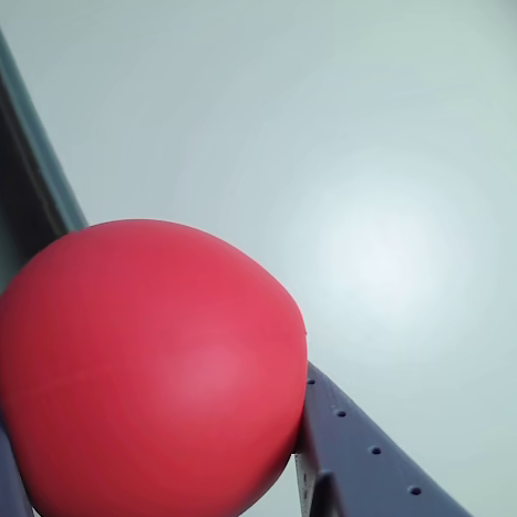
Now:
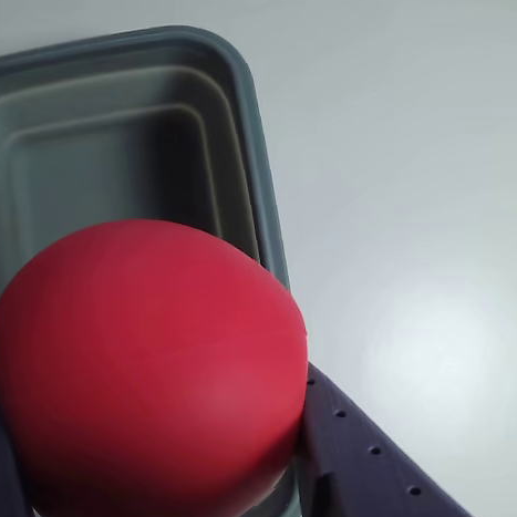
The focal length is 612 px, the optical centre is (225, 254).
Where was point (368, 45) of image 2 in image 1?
out of view
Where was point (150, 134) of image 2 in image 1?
out of view
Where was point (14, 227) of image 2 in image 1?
out of view
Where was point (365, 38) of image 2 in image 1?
out of view
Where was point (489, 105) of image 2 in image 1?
out of view
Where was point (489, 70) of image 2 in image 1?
out of view
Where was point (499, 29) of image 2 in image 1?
out of view
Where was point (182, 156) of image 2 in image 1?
out of view
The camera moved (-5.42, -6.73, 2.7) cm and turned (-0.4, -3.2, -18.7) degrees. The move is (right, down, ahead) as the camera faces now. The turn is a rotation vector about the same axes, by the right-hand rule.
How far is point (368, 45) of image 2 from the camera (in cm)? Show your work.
Match in image 1: out of view, so can't triangulate
Depth ≈ 29.2 cm
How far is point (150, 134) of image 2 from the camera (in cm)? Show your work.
Match in image 1: out of view, so can't triangulate
Depth ≈ 24.6 cm
